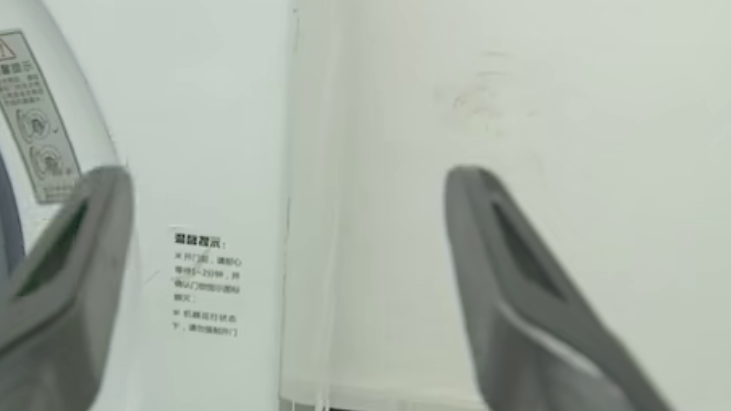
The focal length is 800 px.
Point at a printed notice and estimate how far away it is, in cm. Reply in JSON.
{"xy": [206, 261], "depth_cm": 34.7}
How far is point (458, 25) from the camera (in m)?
0.923
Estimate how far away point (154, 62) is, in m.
0.328
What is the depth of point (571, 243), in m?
0.960
